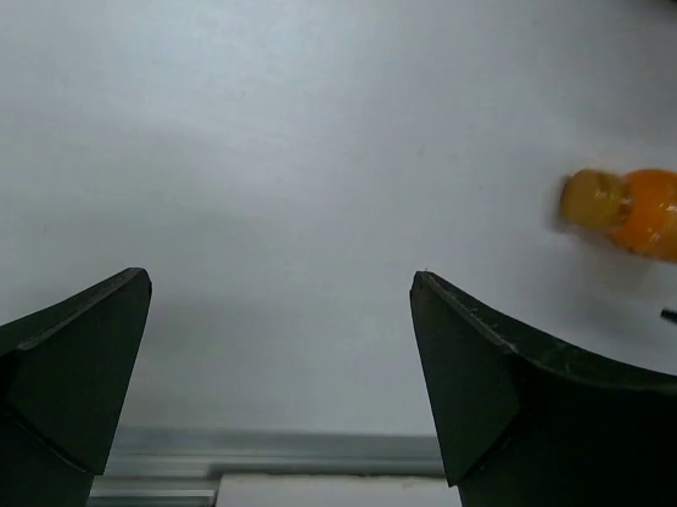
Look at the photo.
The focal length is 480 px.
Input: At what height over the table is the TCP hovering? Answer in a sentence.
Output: The drop is 0.143 m.
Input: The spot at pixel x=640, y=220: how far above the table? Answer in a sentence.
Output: It's 0.046 m up.
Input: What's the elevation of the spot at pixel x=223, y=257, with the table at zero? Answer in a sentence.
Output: Its height is 0.000 m.
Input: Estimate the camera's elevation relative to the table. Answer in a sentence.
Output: The camera is at 0.285 m.
